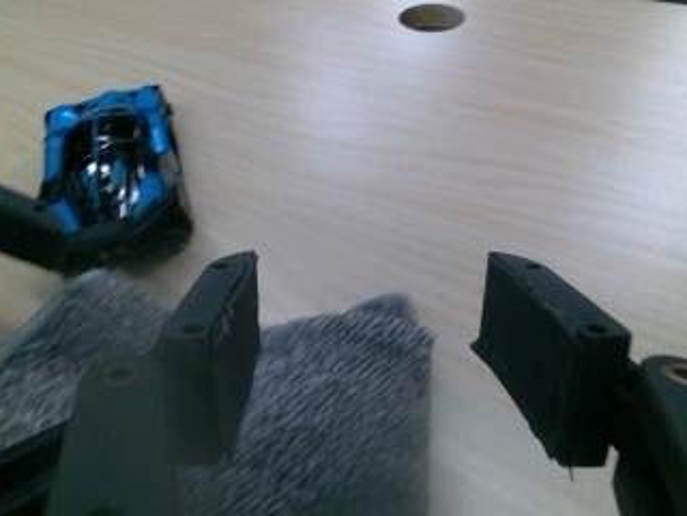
(1) Estimate the real-world distance between pixel (602, 119) and the cloth located at (327, 420).
Solution: Estimated: 24 centimetres.
(2) Pixel (217, 138) is how far from the camera?
Solution: 27 centimetres.
(3) I'm trying to figure out how much farther back the cloth located at (327, 420) is than pixel (561, 375). Any idea?
Solution: Around 4 centimetres, I think.
(4) Find the depth of pixel (3, 252).
Solution: Approximately 15 centimetres.
(5) Could you figure out which of pixel (602, 448) and pixel (1, 104) is farther away?
Solution: Pixel (1, 104) is further away.
(6) Does pixel (147, 164) or pixel (602, 119) sit farther from the camera?
Solution: Pixel (602, 119) is more distant.
(7) Estimate, in the real 3D scene, the distance from pixel (217, 138) to pixel (561, 375).
Solution: They're about 24 centimetres apart.
(8) Pixel (3, 252) is how far from pixel (147, 164)?
Solution: 8 centimetres or so.
